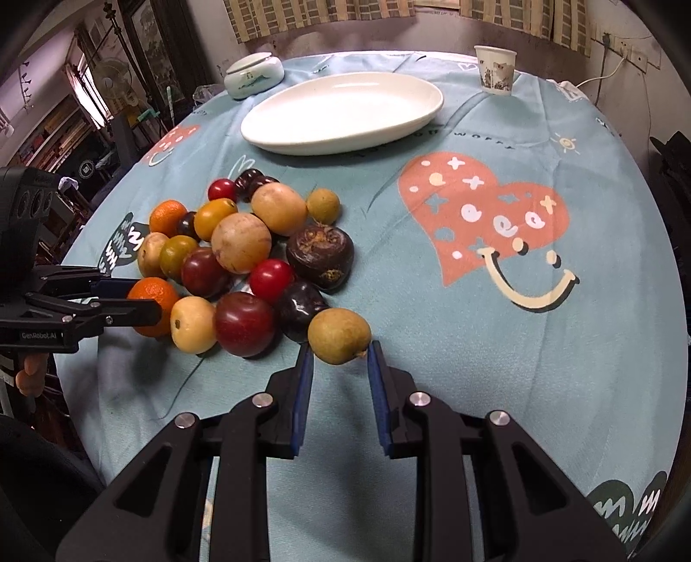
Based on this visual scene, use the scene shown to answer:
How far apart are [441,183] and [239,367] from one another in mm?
209

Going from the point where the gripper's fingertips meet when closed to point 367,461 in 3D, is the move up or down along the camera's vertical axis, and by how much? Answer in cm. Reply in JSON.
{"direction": "down", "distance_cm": 5.9}

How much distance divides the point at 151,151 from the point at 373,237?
1.823 feet

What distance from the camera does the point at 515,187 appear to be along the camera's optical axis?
186 millimetres

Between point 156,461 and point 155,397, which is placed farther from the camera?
point 155,397

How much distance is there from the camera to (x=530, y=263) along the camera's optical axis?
152mm

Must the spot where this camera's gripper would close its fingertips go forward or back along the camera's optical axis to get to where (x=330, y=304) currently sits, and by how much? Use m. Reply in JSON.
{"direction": "forward", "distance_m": 0.041}

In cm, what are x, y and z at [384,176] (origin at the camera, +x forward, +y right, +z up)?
(21.7, 3.6, 9.2)

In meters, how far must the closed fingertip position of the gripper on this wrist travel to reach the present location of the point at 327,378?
0.027

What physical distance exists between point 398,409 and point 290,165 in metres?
0.249

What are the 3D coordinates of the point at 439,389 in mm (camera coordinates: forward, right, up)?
(130, 53, -58)

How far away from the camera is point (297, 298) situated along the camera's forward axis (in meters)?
0.149

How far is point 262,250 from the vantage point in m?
0.166

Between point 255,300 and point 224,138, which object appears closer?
point 255,300

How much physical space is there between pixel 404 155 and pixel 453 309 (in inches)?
6.25

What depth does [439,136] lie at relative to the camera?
0.789 ft

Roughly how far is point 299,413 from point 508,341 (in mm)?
125

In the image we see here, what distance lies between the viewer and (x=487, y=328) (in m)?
0.140

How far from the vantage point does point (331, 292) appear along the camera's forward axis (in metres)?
0.174

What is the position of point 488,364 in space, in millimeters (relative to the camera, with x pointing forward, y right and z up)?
(130, 83, -47)

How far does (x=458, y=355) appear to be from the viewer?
0.137 metres

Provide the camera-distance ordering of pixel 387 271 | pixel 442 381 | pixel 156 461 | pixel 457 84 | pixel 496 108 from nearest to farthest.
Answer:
1. pixel 156 461
2. pixel 442 381
3. pixel 387 271
4. pixel 496 108
5. pixel 457 84

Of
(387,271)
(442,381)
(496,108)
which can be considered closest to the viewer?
(442,381)

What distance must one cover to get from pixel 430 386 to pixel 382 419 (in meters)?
0.067

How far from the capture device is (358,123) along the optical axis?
0.272m

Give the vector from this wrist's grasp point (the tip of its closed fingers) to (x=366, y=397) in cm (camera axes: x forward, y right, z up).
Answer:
(0.7, 1.2, -2.7)
